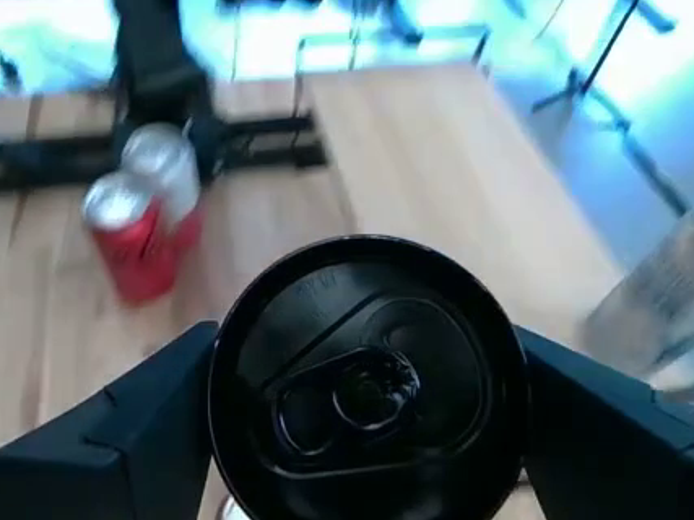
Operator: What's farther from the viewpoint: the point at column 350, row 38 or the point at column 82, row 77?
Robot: the point at column 350, row 38
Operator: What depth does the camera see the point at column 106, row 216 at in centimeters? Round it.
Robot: around 43 centimeters
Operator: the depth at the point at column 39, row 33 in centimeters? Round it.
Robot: around 215 centimeters
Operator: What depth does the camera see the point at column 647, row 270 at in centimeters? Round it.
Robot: around 32 centimeters
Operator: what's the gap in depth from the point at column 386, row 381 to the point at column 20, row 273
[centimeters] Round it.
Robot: around 43 centimeters
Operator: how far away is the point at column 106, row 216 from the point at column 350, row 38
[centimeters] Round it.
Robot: around 216 centimeters
